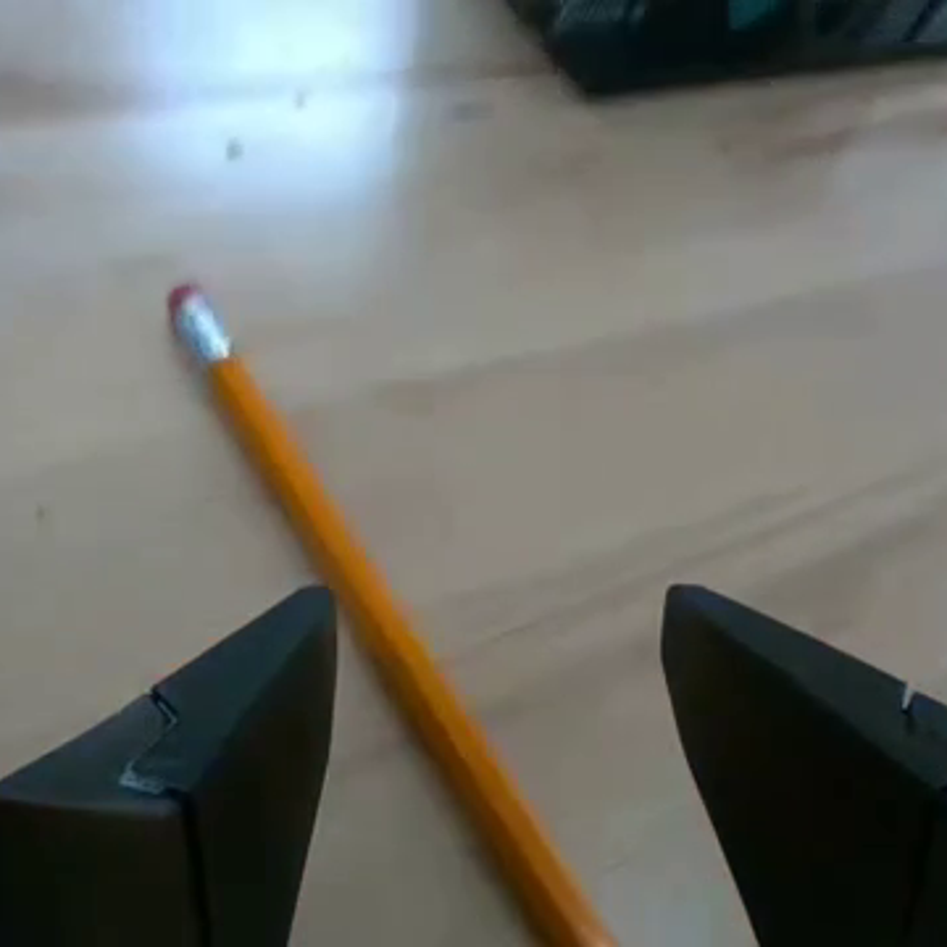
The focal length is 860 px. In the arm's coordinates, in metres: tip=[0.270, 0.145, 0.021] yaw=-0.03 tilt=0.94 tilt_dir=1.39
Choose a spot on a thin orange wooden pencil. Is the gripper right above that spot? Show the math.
Thin orange wooden pencil: pixel (353, 606)
Where the gripper would land: (458, 714)
Error right in the picture ≈ -0.018 m
Error up in the picture ≈ 0.018 m
Picture right, in the arm's axes = (cos(yaw), sin(yaw)) = (cos(-0.03), sin(-0.03)) = (1.000, -0.030)
Picture up, in the arm's axes = (-sin(yaw), cos(yaw)) = (0.030, 1.000)
Move = error right * picture right + error up * picture up = -0.018 * (1.000, -0.030) + 0.018 * (0.030, 1.000) = (-0.017, 0.019) m
Goal = tip + move = (0.270, 0.145) + (-0.017, 0.019) = (0.253, 0.164) m
Distance to move = sqrt((-0.017)^2 + 0.019^2) = 0.025 m
Lined up (within 0.02 m)? 0.025 >= 0.02, so no
